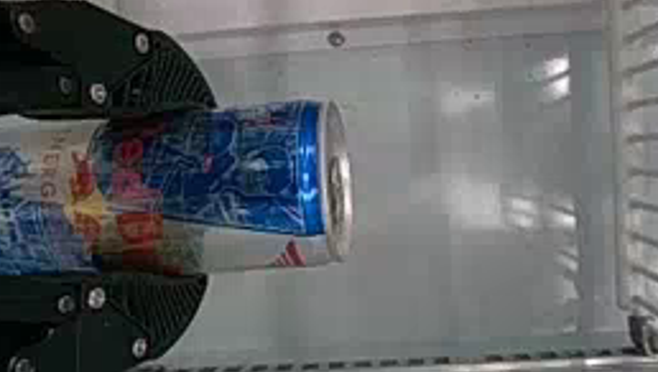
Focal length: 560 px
[request] Please tell me the depth of the surface at (541,340) as seen from the camera.
A) 54.9 cm
B) 29.5 cm
C) 102.2 cm
D) 190.1 cm
[reply] B)
[request] What is the range offset of the surface at (210,64) behind the surface at (656,149)?
A) 3.5 cm
B) 4.9 cm
C) 1.7 cm
D) 2.5 cm
[reply] B)
[request] What's the distance to the surface at (450,294) from the camera position?
A) 30.8 cm
B) 19.6 cm
[reply] A)
[request] distance from camera to the surface at (248,309)?
A) 32.5 cm
B) 4.8 cm
C) 9.1 cm
D) 17.2 cm
[reply] A)
